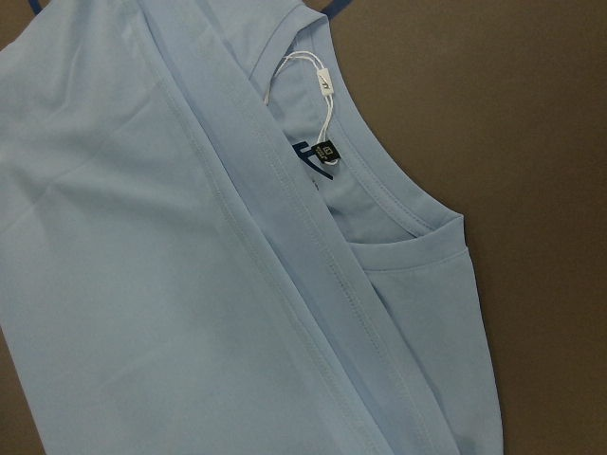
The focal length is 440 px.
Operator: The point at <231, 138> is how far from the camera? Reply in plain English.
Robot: 13 inches from the camera.
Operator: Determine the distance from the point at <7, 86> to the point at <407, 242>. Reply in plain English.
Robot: I'd say 16 inches.
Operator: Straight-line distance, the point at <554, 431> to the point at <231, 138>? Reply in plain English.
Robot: Around 11 inches.
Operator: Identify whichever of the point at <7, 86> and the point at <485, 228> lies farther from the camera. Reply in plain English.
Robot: The point at <7, 86>.
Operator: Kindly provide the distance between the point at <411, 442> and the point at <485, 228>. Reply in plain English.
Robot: ~5 inches
